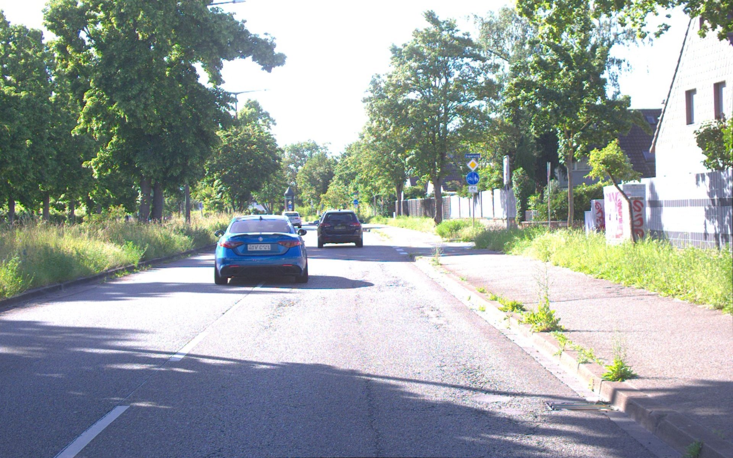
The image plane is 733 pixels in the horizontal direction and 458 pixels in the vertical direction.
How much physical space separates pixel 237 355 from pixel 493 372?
2.84 meters

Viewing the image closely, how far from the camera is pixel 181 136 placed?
49.1m

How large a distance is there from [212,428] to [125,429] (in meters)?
0.60

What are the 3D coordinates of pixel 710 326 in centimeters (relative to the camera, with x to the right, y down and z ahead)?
(377, 110, 1425)

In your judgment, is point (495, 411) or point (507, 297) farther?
point (507, 297)

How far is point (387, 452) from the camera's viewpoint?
8.22m

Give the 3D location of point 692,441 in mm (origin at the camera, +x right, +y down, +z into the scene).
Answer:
(2036, 1337, 8102)

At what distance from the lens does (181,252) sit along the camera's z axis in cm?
4097

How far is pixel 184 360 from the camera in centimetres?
1307

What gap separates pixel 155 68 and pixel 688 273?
102 feet

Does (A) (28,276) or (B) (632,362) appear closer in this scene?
(B) (632,362)

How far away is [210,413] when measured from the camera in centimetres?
986

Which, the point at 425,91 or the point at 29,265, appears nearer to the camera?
the point at 29,265

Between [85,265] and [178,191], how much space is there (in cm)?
2397

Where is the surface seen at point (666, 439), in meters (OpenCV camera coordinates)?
(2.02, 1.43, 8.71)

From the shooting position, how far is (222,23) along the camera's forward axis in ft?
161

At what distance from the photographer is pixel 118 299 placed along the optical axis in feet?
74.8

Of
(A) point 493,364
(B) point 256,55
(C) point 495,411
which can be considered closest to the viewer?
(C) point 495,411

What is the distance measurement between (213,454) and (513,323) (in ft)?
30.7

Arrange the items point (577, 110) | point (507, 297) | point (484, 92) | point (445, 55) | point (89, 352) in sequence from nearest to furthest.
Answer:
point (89, 352) → point (507, 297) → point (577, 110) → point (445, 55) → point (484, 92)

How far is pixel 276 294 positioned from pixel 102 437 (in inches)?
567

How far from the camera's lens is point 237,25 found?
50107mm

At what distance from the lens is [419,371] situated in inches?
483
